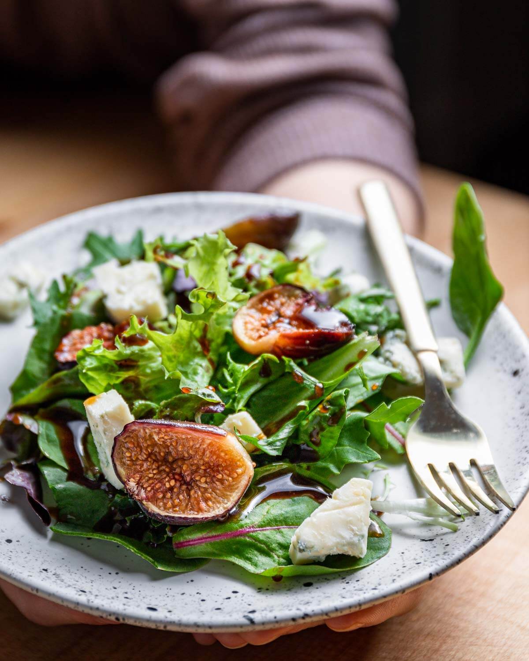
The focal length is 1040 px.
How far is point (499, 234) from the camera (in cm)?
58.0
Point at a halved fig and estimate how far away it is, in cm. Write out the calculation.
Location: (182, 470)
Opposite edges: (112, 453), (248, 484)
Span in the image = √((248 − 112)² + (484 − 453)²) = 139 px
Actual span ≈ 4.8 cm
Distance from the camera = focal length × actual span ÷ span in the image = 1040 × 4.8 ÷ 139 = 35.9 cm
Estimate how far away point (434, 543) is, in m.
0.342
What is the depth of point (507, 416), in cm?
38.6
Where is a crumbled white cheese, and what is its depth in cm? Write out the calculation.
Location: (107, 427)
Opposite edges: (106, 392), (112, 485)
Span in the image = √((112 − 106)² + (485 − 392)²) = 93 px
Actual span ≈ 3.2 cm
Distance from the camera = focal length × actual span ÷ span in the image = 1040 × 3.2 ÷ 93 = 35.8 cm
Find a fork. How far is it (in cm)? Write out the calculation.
Location: (438, 413)
Opposite edges: (370, 183), (473, 514)
Span in the image = √((473 − 370)² + (514 − 183)²) = 347 px
Actual span ≈ 12.6 cm
Distance from the camera = focal length × actual span ÷ span in the image = 1040 × 12.6 ÷ 347 = 37.8 cm
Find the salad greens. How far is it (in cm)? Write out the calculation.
Location: (471, 271)
Opposite edges: (467, 183), (467, 363)
Span in the image = 363 − 183 = 180 px
Actual span ≈ 7.5 cm
Distance from the camera = focal length × actual span ÷ span in the image = 1040 × 7.5 ÷ 180 = 43.3 cm
